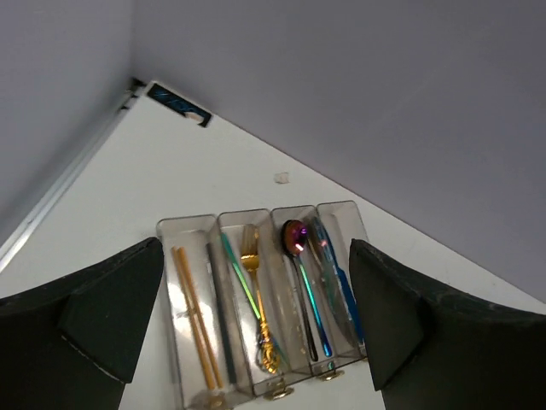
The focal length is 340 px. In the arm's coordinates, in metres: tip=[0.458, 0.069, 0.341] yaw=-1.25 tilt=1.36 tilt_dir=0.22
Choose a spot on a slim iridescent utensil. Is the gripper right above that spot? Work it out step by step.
Slim iridescent utensil: at (294, 231)
Spot straight below the gripper: (157, 326)
Offset right in the picture ≈ 0.180 m
Offset up in the picture ≈ 0.146 m
Picture right, in the arm's axes = (cos(yaw), sin(yaw)) = (cos(-1.25), sin(-1.25)) = (0.315, -0.949)
Picture up, in the arm's axes = (-sin(yaw), cos(yaw)) = (0.949, 0.315)
Move = offset right × picture right + offset up × picture up = 0.180 × (0.315, -0.949) + 0.146 × (0.949, 0.315) = (0.195, -0.125) m
Goal = tip + move = (0.458, 0.069) + (0.195, -0.125) = (0.653, -0.056) m
Length of the move = √(0.195² + (-0.125)²) = 0.232 m
Lined up (within 0.02 m)? 0.232 ≥ 0.02, so no
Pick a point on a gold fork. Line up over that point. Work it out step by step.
Gold fork: at (249, 249)
Spot straight below the gripper: (157, 326)
Offset right in the picture ≈ 0.117 m
Offset up in the picture ≈ 0.115 m
Picture right, in the arm's axes = (cos(yaw), sin(yaw)) = (cos(-1.25), sin(-1.25)) = (0.315, -0.949)
Picture up, in the arm's axes = (-sin(yaw), cos(yaw)) = (0.949, 0.315)
Move = offset right × picture right + offset up × picture up = 0.117 × (0.315, -0.949) + 0.115 × (0.949, 0.315) = (0.146, -0.075) m
Goal = tip + move = (0.458, 0.069) + (0.146, -0.075) = (0.604, -0.006) m
Length of the move = √(0.146² + (-0.075)²) = 0.164 m
Lined up before the move (within 0.02 m)? 0.164 ≥ 0.02, so no
